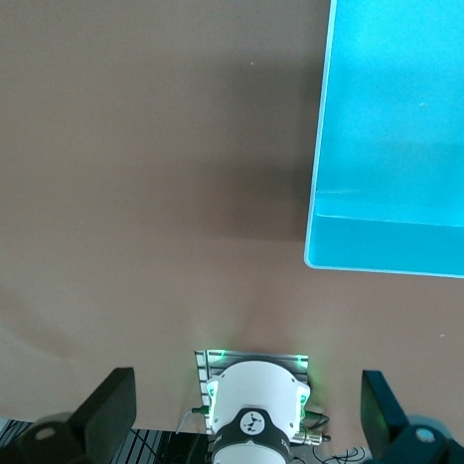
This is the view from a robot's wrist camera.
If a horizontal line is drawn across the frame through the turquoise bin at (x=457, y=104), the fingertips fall below it.
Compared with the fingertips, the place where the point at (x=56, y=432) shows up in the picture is lower.
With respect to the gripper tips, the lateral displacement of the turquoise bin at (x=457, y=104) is 8.3 inches right.
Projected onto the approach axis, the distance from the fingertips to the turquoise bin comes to 10.9 inches.
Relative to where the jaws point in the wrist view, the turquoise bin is 7.0 inches up.
